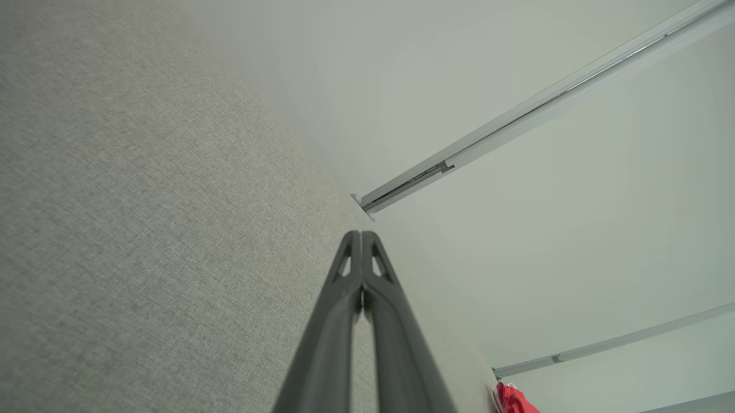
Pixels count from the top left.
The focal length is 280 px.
distance from camera to the spot at pixel (498,139) = 0.699 metres.
depth of the spot at pixel (127,240) = 0.150 metres.
depth gap the spot at pixel (604,281) vs the spot at pixel (670,129) = 0.278 metres.
